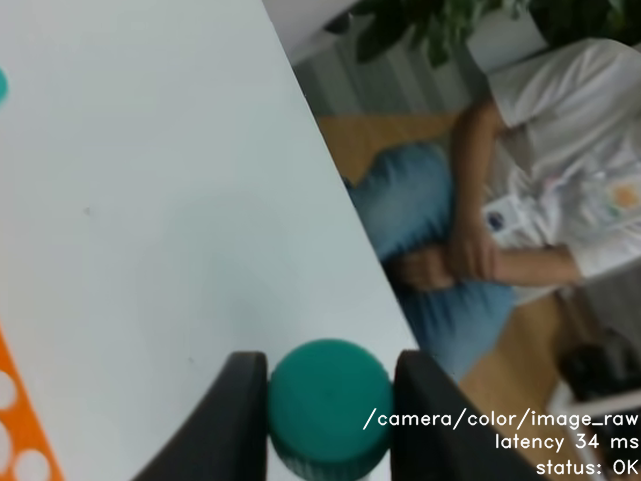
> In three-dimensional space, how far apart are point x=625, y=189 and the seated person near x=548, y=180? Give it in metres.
0.121 meters
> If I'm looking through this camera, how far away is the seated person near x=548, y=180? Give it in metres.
1.224 meters
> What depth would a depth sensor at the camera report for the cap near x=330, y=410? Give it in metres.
0.110 meters
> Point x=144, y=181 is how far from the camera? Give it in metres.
0.470 meters
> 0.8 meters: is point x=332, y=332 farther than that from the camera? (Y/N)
N
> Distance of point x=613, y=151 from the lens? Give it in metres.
1.173 meters
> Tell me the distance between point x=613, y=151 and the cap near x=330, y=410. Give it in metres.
1.180 meters
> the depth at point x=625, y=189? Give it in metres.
1.167 meters
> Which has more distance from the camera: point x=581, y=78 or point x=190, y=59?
point x=581, y=78
